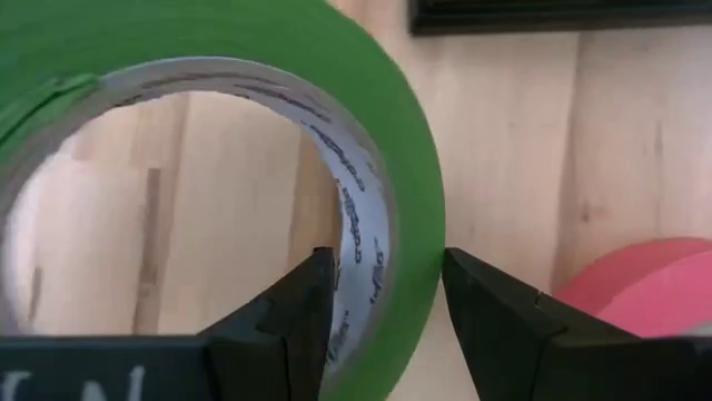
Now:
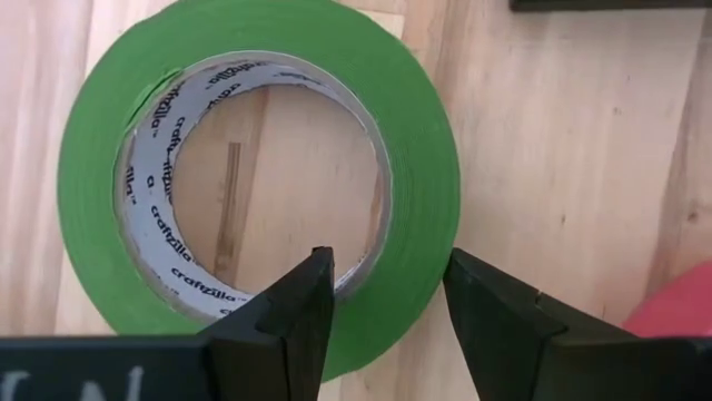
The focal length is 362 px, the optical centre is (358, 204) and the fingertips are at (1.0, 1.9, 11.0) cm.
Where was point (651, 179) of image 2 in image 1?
[546, 186]
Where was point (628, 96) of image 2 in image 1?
[519, 111]
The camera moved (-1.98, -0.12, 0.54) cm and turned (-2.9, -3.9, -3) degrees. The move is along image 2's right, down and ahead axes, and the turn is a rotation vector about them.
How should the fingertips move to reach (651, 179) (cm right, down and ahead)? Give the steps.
Same point in image 1: (546, 186)
Lens distortion: small
Without the rotation = (546, 186) rotated by (2.9, 3.9, 3) degrees = (580, 177)
Shift in x = 580 − 651 = -71 px
Pixels from centre = 580 − 358 = 222 px
Depth = (focal length × move right − pixels from centre × move ahead) / shift = (362 × (-1.98) − 222 × 0.54) / (-71) = (-716.76 − 119.88) / (-71) = -836.64 / (-71) = 11.8 cm
Right of the camera = (x − centre x) × depth / focal length = (651 − 358) × 11.8 / 362 = 9.6 cm
Down from the camera = (y − centre y) × depth / focal length = (179 − 204) × 11.8 / 362 = -0.8 cm
From the fingertips = (right, down, depth) − fingertips = (9.6, -0.8, 11.8) − (1.0, 1.9, 11.0) = (8.6, -2.7, 0.8) cm
Is that point where the fingertips would close? no
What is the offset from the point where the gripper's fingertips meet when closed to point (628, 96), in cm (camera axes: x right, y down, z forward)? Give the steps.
Same point in image 1: (519, 111)
Lens distortion: small
Without the rotation = (519, 111) rotated by (2.9, 3.9, 3) degrees = (557, 97)
Shift in x = 557 − 628 = -71 px
Pixels from centre = 557 − 358 = 199 px
Depth = (focal length × move right − pixels from centre × move ahead) / shift = (362 × (-1.98) − 199 × 0.54) / (-71) = (-716.76 − 107.46) / (-71) = -824.22 / (-71) = 11.6 cm
Right of the camera ≈ 8.8 cm
Down from the camera ≈ -3.5 cm
From the fingertips = (right, down, depth) − fingertips = (8.8, -3.5, 11.6) − (1.0, 1.9, 11.0) = (7.8, -5.4, 0.6) cm
Is that point where the fingertips would close? no
